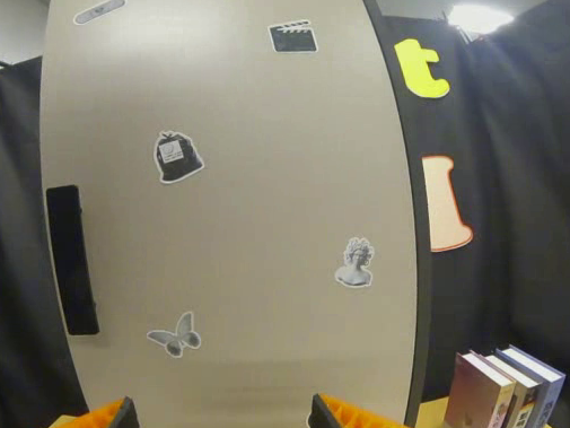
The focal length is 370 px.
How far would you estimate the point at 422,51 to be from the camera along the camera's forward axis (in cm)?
113.3

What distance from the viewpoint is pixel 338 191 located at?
1.031 ft

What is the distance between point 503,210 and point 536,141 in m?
0.277

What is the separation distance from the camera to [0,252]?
2.558 feet

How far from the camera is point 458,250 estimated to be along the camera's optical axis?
1005 mm

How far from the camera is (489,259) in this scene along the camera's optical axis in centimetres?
101.5

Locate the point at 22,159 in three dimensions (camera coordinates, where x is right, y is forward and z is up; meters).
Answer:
(-0.747, 0.866, 0.203)

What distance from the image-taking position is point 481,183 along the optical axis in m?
1.058

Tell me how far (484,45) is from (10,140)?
1622 mm

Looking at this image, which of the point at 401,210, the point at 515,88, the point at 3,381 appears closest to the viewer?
the point at 401,210

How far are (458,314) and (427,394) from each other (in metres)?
0.290

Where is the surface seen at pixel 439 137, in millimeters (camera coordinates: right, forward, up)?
(487, 1068, 280)

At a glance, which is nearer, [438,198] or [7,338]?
[7,338]

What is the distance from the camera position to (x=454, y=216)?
1.021m

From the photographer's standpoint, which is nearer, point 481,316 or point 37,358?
point 37,358

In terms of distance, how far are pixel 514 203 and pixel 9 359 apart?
1567 millimetres

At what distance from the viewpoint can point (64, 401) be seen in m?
0.738
